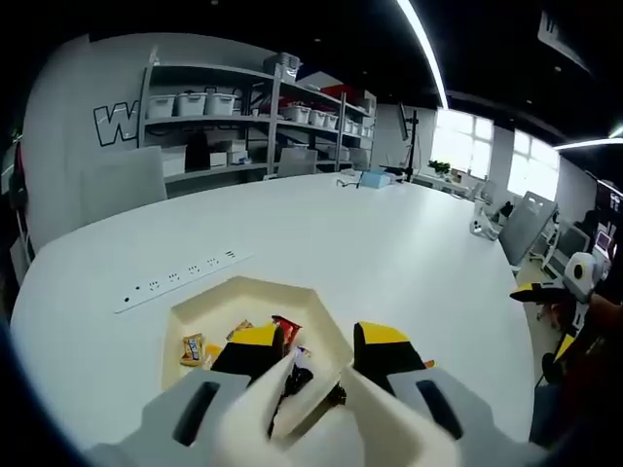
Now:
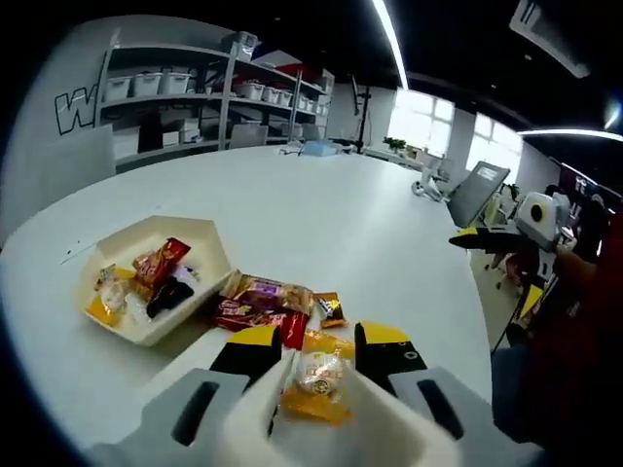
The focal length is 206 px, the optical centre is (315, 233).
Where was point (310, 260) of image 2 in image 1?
[404, 326]
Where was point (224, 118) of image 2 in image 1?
[272, 141]
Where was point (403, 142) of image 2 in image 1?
[448, 165]
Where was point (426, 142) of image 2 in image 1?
[469, 163]
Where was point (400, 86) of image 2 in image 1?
[440, 105]
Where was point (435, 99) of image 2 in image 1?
[475, 118]
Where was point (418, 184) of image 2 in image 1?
[476, 223]
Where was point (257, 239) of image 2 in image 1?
[352, 303]
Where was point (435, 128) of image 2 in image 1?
[476, 149]
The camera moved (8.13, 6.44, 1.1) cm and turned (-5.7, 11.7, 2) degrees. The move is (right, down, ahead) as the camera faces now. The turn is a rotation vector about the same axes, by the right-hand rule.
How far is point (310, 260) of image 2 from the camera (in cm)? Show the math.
Match in image 1: (404, 326)
Lens distortion: too large to triangulate
Depth ~ 26.8 cm
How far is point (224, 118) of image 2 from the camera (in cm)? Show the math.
Match in image 1: (272, 141)
Lens distortion: too large to triangulate
Depth ~ 188.5 cm
